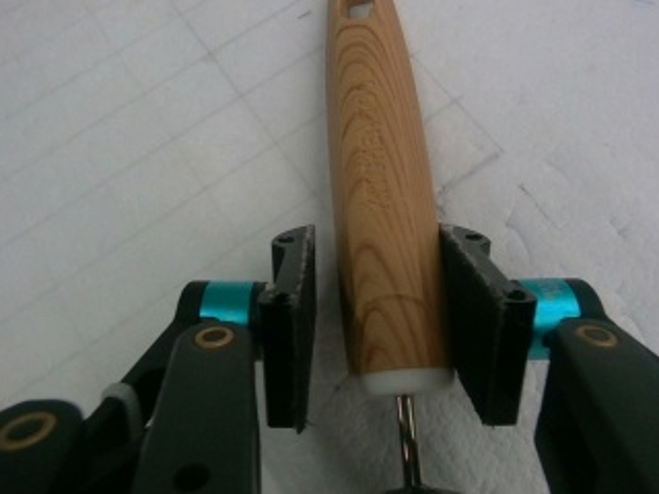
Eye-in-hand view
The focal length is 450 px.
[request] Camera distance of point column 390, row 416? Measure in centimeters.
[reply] The depth is 10.3 cm.
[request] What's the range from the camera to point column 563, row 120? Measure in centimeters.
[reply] It's roughly 12.1 cm from the lens.
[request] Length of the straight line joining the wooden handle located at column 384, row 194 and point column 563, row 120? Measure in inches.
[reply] Around 2.6 in, point to point.
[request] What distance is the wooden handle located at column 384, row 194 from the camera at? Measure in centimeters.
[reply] Approximately 8.7 cm.
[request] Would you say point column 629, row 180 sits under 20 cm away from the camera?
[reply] Yes
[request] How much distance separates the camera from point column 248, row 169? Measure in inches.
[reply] Depth: 4.9 in.
